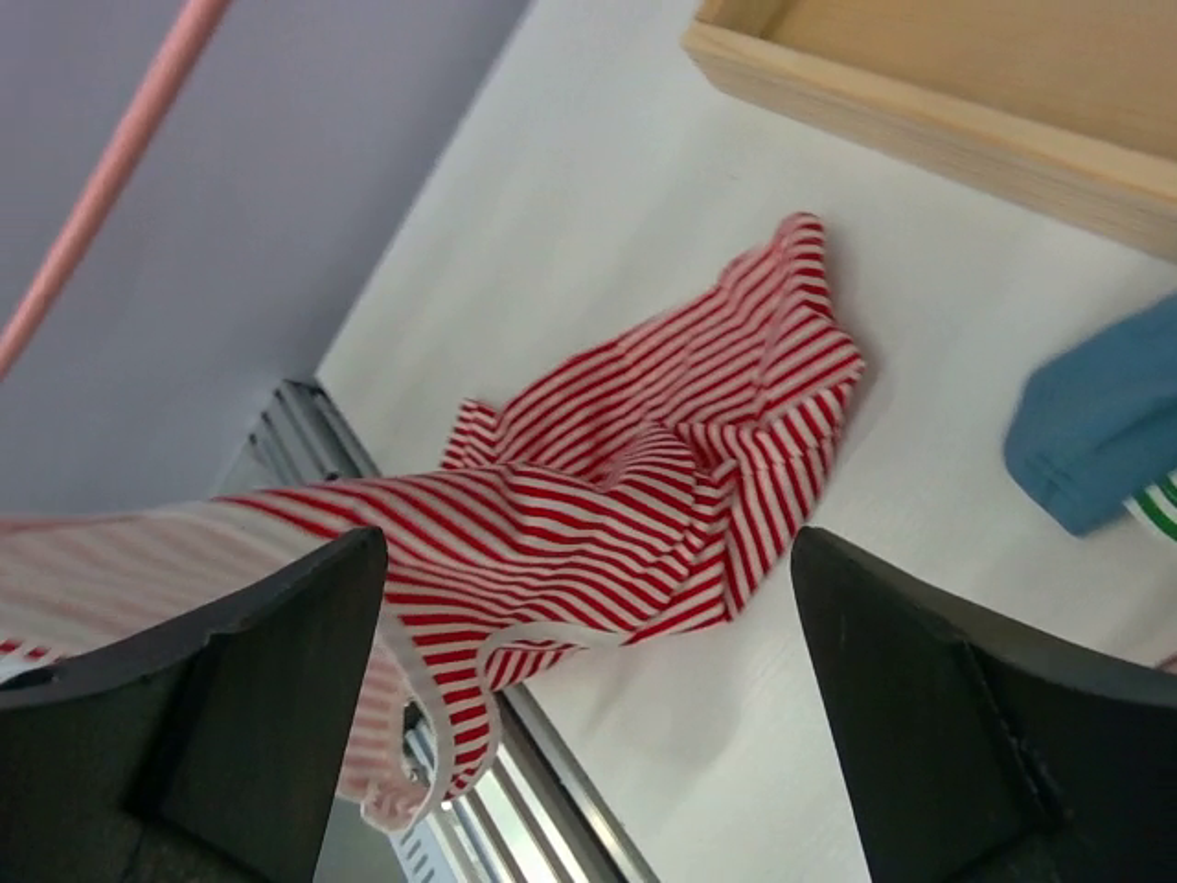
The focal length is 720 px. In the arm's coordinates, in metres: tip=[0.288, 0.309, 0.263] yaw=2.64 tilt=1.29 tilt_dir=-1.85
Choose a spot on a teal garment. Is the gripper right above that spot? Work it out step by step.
Teal garment: at (1093, 433)
Going straight down, the gripper lands at: (913, 630)
Gap right in the picture ≈ 0.087 m
Gap up in the picture ≈ 0.070 m
Picture right, in the arm's axes = (cos(yaw), sin(yaw)) = (cos(2.64), sin(2.64)) = (-0.877, 0.481)
Picture up, in the arm's axes = (-sin(yaw), cos(yaw)) = (-0.481, -0.877)
Move = gap right × picture right + gap up × picture up = 0.087 × (-0.877, 0.481) + 0.070 × (-0.481, -0.877) = (-0.110, -0.020) m
New position = tip + move = (0.288, 0.309) + (-0.110, -0.020) = (0.178, 0.289) m
Distance to move = √((-0.110)² + (-0.020)²) = 0.112 m
Lined up (within 0.02 m)? 0.112 ≥ 0.02, so no
